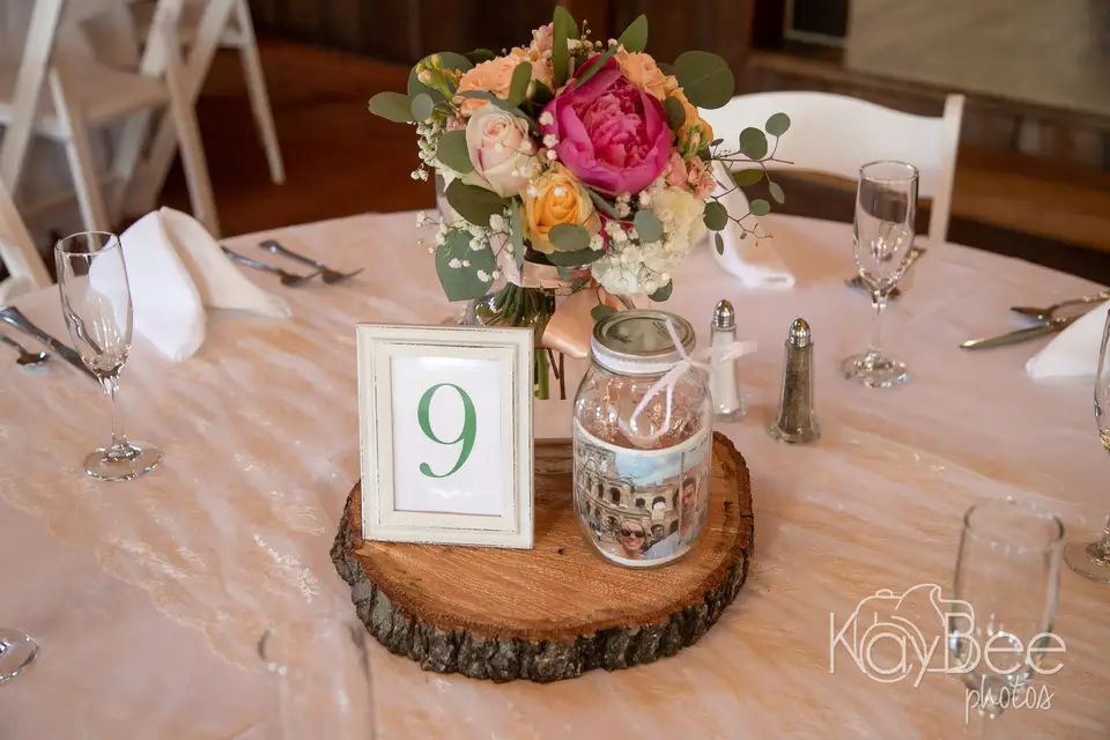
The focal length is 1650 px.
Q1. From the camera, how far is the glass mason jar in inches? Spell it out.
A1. Forty-three inches

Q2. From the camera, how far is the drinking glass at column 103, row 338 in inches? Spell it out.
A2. Forty-nine inches

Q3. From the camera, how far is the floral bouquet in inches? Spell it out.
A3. Forty-two inches

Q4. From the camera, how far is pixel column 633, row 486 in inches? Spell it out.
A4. Forty-three inches

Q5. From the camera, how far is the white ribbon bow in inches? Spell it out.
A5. Forty-two inches

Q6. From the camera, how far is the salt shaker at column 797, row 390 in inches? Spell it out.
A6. Fifty-one inches

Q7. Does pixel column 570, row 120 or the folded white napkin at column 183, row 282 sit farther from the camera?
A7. The folded white napkin at column 183, row 282

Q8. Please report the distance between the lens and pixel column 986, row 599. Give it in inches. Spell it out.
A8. Thirty-six inches

